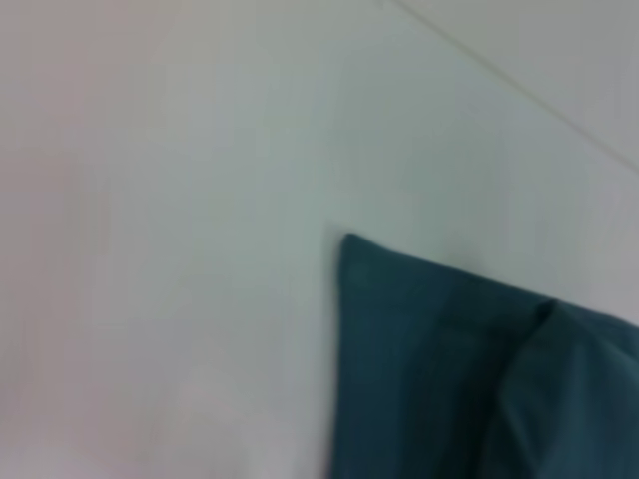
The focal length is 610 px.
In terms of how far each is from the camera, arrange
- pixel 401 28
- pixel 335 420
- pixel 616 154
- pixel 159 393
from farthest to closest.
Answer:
pixel 616 154, pixel 401 28, pixel 335 420, pixel 159 393

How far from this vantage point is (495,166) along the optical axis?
12.33 inches

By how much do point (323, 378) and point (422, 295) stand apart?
0.06m

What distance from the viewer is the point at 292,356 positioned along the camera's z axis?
221 millimetres

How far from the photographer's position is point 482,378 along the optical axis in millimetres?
262

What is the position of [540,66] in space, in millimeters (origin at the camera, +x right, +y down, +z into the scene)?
(134, -105, 363)

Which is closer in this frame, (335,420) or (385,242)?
(335,420)

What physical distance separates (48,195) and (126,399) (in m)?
0.07

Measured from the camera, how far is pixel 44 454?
172 millimetres

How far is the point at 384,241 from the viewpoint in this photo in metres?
0.26

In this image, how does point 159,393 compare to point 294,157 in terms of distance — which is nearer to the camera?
point 159,393

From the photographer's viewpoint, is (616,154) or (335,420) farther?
(616,154)

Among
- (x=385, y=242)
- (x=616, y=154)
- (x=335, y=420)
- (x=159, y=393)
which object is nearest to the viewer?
(x=159, y=393)

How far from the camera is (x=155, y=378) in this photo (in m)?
0.19

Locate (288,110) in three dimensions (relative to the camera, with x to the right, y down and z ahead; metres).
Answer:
(-0.010, -0.056, 0.254)

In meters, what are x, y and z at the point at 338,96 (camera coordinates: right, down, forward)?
(0.012, -0.066, 0.271)

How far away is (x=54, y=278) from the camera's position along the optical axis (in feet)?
0.61

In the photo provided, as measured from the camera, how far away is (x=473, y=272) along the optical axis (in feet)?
0.92

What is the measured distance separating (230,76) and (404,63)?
99 millimetres

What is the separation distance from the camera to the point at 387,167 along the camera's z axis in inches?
10.76

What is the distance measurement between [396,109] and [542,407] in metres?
0.14

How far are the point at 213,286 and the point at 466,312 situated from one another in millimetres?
117

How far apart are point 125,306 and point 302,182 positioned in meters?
0.09
